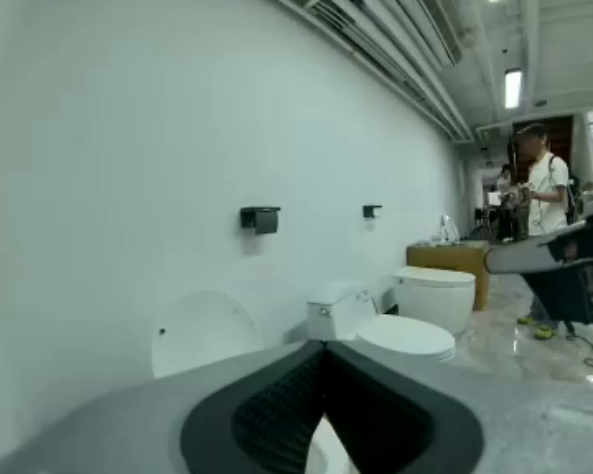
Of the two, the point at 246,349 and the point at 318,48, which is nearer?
the point at 246,349

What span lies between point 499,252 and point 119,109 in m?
1.231

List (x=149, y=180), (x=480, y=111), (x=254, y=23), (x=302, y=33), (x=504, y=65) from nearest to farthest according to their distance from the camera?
(x=149, y=180) → (x=254, y=23) → (x=302, y=33) → (x=504, y=65) → (x=480, y=111)

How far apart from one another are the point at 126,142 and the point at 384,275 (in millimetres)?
2214

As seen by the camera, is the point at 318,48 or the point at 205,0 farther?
the point at 318,48

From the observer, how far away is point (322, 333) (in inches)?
49.04

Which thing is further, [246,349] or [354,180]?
[354,180]

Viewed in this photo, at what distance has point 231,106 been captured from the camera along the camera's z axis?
3.898 ft

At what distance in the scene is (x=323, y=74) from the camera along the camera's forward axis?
1.706 meters

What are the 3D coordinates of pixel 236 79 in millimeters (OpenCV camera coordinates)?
(-342, -845, 1198)

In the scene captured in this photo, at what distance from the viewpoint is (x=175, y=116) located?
0.998 metres

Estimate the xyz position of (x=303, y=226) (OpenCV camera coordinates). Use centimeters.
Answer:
(4.5, -6.7, 155.1)

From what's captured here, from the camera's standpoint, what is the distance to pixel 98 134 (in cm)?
79.0

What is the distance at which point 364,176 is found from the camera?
206.3 cm

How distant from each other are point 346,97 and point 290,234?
1.334m

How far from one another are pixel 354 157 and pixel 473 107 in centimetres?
348.5

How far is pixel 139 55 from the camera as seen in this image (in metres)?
0.849

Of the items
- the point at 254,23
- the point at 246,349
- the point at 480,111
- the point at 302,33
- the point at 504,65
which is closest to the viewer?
the point at 246,349

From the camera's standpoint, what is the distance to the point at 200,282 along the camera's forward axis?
109.9cm

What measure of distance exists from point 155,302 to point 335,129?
1.628 metres

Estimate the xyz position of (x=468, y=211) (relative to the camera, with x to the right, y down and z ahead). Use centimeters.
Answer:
(390.0, -54.8, 486.1)

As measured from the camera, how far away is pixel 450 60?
2069mm

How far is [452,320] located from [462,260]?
75.4 cm
